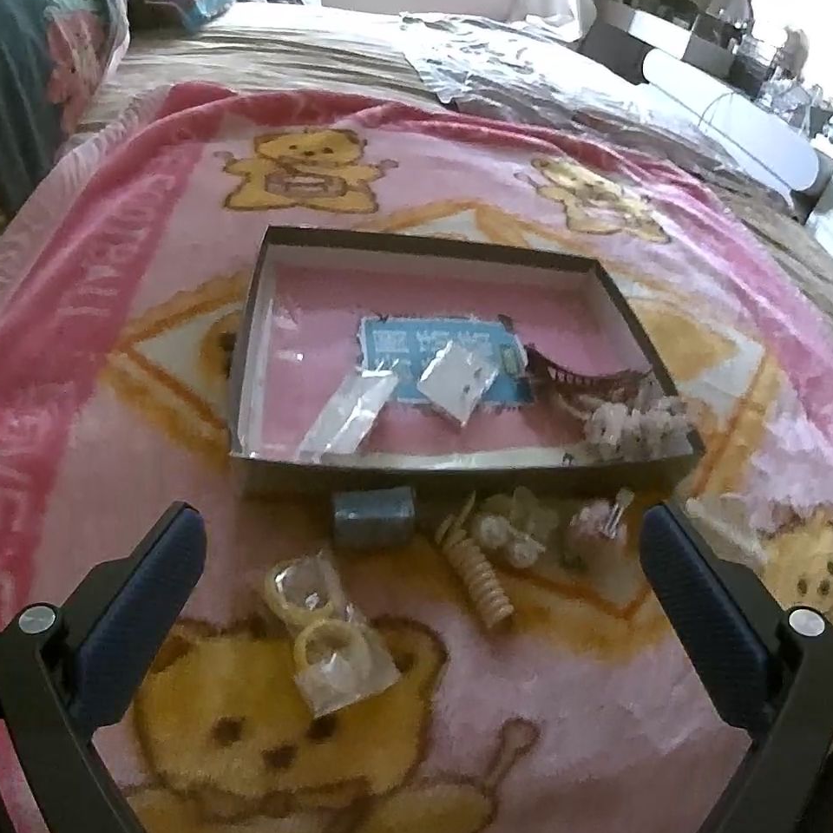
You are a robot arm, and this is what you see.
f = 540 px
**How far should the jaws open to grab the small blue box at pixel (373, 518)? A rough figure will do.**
about 4 centimetres

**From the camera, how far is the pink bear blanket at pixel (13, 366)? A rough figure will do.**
about 30 centimetres

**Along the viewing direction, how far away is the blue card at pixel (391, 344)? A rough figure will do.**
about 39 centimetres

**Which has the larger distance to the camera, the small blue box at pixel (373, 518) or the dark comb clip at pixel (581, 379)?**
the dark comb clip

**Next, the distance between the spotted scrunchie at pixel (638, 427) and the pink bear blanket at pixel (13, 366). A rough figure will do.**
about 43 centimetres

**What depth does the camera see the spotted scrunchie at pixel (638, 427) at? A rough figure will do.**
about 32 centimetres

